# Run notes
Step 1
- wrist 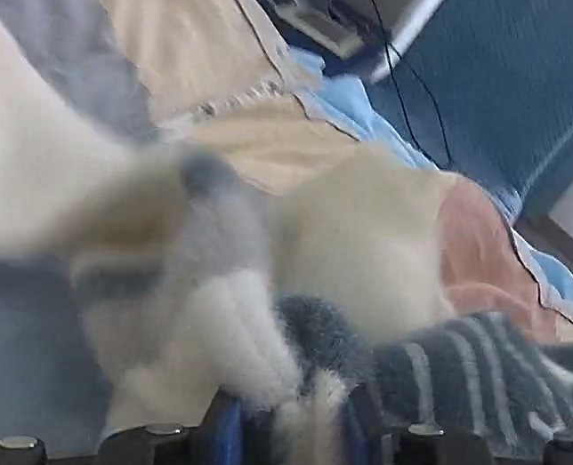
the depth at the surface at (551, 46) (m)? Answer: 1.126 m
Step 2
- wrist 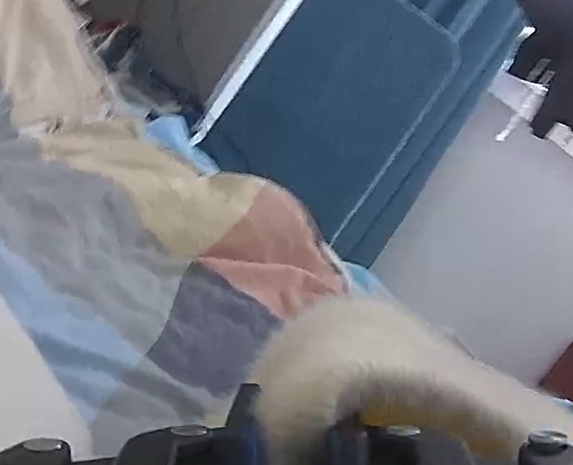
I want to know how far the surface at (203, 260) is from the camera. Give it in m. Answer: 0.580 m
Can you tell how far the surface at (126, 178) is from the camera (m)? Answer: 0.584 m
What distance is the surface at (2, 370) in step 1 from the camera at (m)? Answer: 0.286 m
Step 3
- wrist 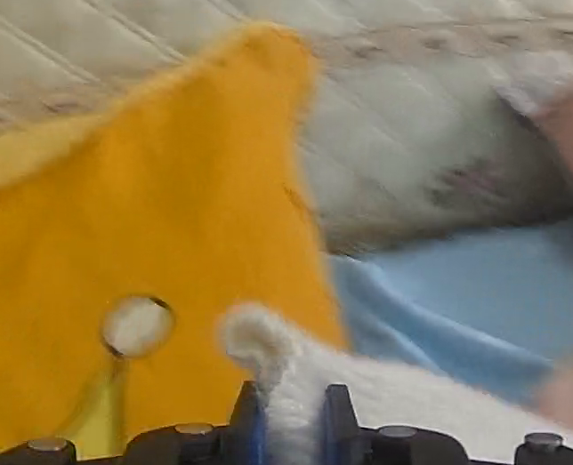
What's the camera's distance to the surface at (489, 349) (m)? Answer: 0.339 m
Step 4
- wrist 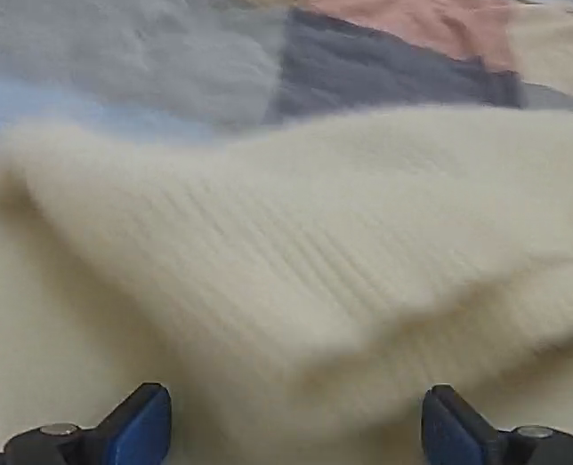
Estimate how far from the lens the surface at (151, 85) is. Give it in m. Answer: 0.335 m
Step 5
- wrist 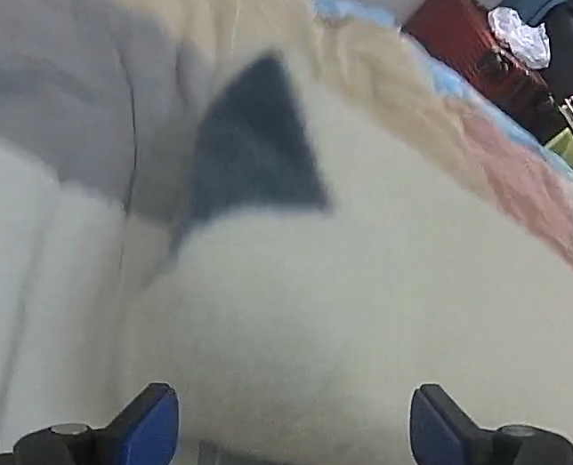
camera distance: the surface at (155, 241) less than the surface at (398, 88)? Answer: yep
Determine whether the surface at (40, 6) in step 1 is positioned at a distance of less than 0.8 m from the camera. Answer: yep
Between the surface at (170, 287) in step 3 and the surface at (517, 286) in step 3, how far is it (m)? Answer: 0.252 m
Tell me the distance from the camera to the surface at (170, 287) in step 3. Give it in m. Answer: 0.292 m
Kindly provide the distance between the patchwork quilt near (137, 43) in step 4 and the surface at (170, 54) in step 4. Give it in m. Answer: 0.020 m
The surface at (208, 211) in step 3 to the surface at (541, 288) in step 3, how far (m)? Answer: 0.241 m
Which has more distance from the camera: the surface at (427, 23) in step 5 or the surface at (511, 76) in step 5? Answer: the surface at (427, 23) in step 5
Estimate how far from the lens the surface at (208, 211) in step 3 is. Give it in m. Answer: 0.317 m
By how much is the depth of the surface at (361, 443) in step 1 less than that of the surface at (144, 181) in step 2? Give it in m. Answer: 0.483 m
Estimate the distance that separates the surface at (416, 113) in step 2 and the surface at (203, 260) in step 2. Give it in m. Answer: 0.890 m
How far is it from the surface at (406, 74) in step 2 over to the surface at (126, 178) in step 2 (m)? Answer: 0.896 m
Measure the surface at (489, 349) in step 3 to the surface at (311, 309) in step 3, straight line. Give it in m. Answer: 0.104 m
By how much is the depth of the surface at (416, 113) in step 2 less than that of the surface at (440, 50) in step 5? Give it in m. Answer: 0.586 m
